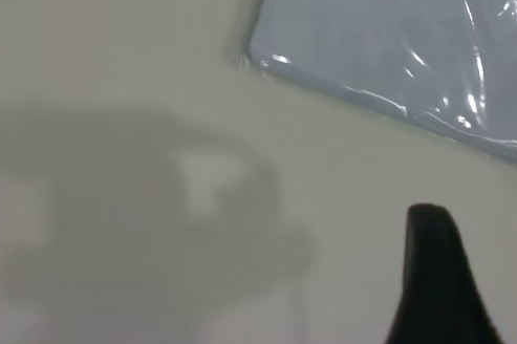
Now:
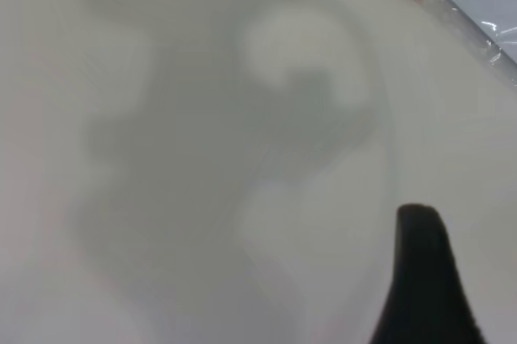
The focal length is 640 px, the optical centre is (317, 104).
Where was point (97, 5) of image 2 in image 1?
[9, 49]
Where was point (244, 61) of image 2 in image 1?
[166, 132]
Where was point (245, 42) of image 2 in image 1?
[170, 112]
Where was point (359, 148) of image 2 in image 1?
[278, 245]
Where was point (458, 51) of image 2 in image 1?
[391, 153]
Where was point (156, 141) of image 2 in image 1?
[47, 211]
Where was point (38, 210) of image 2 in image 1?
out of view
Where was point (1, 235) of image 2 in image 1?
out of view
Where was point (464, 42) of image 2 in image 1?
[397, 144]
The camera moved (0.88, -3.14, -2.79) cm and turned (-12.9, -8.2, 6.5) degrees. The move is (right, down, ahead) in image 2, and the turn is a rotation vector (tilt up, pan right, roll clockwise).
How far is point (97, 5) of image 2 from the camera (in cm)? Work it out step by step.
In image 1: (9, 49)
Lens distortion: small
With the camera's turn undone = (9, 49) rotated by (12.9, 8.2, -6.5) degrees = (94, -64)
Disparity in y = -64 − 5 = -69 px
Pixels from centre = -64 − 104 = -168 px
Depth = (focal length × move down − pixels from centre × move ahead) ÷ disparity = (640 × (-3.14) − (-168) × (-2.79)) ÷ (-69) = (-2009.6 − 468.72) ÷ (-69) = -2478.32 ÷ (-69) = 35.9 cm
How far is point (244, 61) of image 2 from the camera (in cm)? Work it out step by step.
In image 1: (166, 132)
Lens distortion: small
With the camera's turn undone = (166, 132) rotated by (12.9, 8.2, -6.5) degrees = (255, -1)
Disparity in y = -1 − 61 = -62 px
Pixels from centre = -1 − 104 = -105 px
Depth = (focal length × move down − pixels from centre × move ahead) ÷ disparity = (640 × (-3.14) − (-105) × (-2.79)) ÷ (-62) = (-2009.6 − 292.95) ÷ (-62) = -2302.55 ÷ (-62) = 37.1 cm
